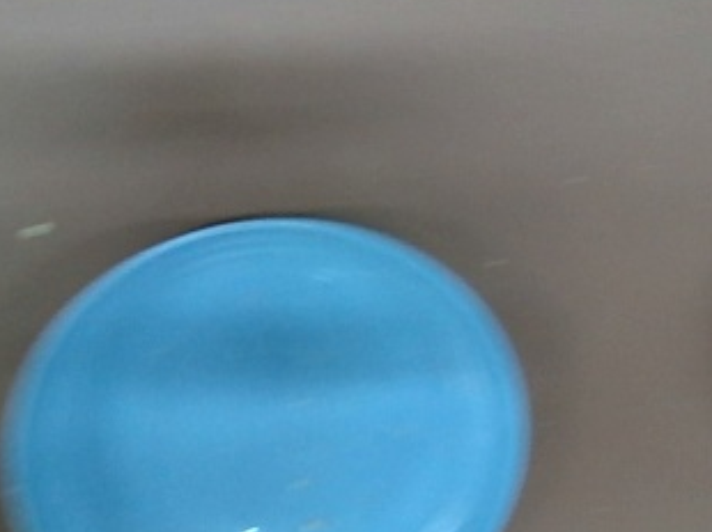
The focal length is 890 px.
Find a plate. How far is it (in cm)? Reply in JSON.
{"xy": [265, 432], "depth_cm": 36.6}
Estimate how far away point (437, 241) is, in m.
0.36
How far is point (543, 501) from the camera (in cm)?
40.7
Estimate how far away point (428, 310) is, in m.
0.35
